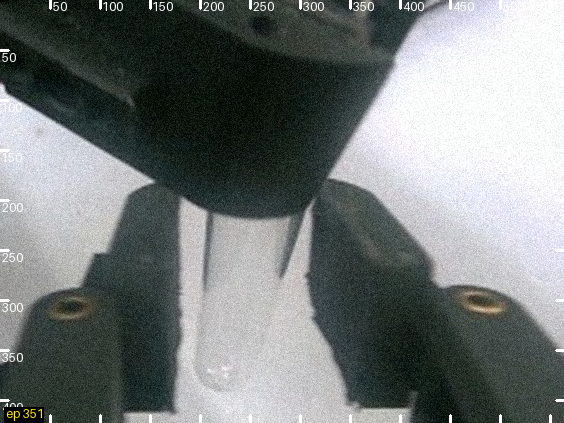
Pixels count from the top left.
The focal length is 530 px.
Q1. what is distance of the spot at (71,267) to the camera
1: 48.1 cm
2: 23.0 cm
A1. 2

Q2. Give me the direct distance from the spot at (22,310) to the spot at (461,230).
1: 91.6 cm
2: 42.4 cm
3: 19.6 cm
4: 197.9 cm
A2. 3

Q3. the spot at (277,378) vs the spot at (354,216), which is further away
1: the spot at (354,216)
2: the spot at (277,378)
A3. 2

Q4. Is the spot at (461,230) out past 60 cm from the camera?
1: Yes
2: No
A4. 2

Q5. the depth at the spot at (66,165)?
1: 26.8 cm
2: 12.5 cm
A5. 1

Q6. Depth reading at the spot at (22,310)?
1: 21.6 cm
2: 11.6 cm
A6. 1

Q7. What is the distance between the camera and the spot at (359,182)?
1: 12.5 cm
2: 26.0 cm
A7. 2

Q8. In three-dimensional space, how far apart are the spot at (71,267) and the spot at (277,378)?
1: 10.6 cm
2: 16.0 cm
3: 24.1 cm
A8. 1

